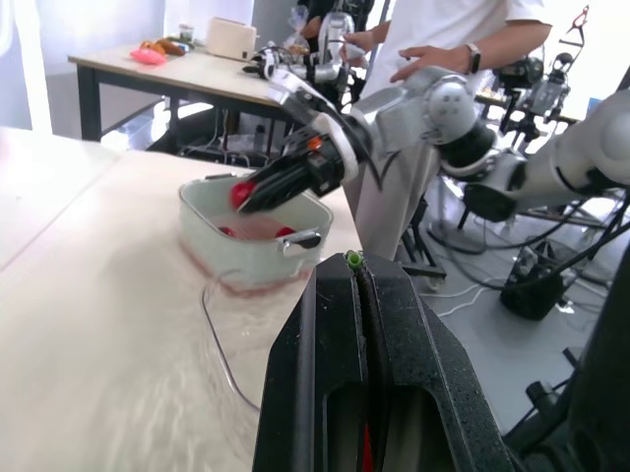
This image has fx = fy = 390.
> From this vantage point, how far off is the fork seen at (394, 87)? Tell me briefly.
This photo doesn't show any fork.
